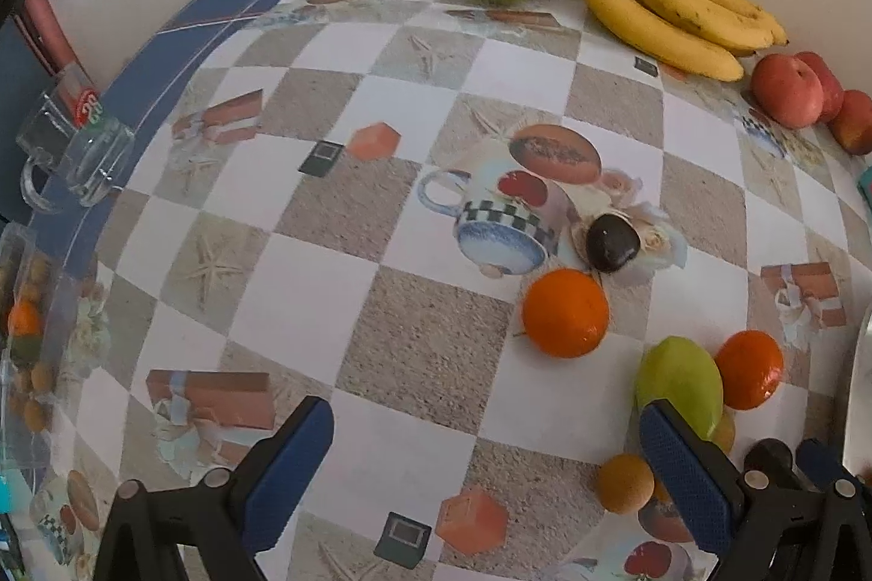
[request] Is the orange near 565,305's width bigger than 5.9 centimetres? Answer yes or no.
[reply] No
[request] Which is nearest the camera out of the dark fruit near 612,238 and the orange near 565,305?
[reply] The orange sits closer.
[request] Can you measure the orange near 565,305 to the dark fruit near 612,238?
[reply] Just about 4.5 centimetres.
